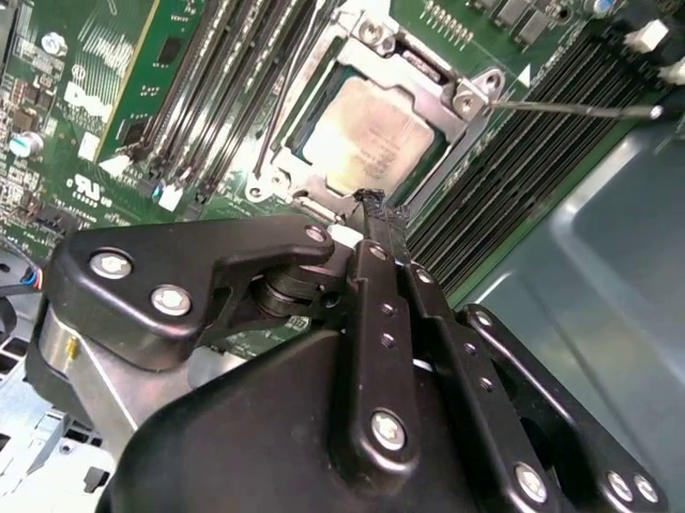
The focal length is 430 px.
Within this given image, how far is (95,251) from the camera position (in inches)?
2.83

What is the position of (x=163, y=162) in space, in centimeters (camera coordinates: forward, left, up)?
(17.7, 7.4, 3.8)

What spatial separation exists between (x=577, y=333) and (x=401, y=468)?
125 millimetres

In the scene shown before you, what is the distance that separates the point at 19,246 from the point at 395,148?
0.186 meters

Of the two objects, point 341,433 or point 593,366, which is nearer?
point 341,433

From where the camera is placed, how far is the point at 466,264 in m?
0.209

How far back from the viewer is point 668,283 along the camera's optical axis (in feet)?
0.450

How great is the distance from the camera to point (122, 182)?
189mm

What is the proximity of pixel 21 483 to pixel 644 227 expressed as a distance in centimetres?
26.1

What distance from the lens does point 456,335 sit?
3.83 inches

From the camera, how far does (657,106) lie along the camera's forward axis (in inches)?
6.71

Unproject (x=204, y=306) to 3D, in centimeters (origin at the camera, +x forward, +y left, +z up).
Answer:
(7.4, 2.4, -0.9)

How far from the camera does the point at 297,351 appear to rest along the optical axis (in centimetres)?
8.0

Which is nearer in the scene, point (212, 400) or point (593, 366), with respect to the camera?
point (212, 400)

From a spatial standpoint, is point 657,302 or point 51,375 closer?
point 51,375

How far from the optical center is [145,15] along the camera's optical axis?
6.12 inches

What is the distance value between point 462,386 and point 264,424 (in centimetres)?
3.9

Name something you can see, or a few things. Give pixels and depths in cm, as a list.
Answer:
- cpu cover [428,87]: 16.3 cm
